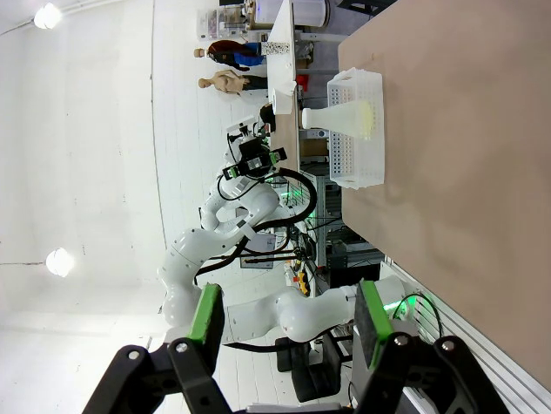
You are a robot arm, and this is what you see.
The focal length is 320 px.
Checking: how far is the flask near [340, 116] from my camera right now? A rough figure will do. around 0.7 metres
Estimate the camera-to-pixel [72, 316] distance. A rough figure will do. around 3.7 metres
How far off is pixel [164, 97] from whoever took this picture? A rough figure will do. around 4.2 metres
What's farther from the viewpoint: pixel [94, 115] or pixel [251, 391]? pixel [94, 115]
